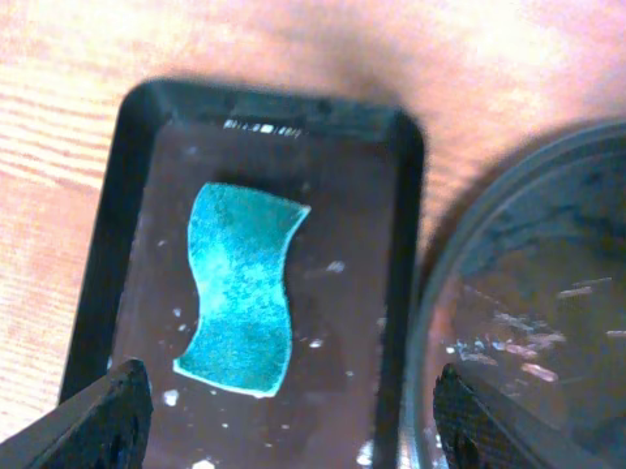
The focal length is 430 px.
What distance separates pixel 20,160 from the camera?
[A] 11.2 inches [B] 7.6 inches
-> A
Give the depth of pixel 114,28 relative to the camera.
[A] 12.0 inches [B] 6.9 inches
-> A
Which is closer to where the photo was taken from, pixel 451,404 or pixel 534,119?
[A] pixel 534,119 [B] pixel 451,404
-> B
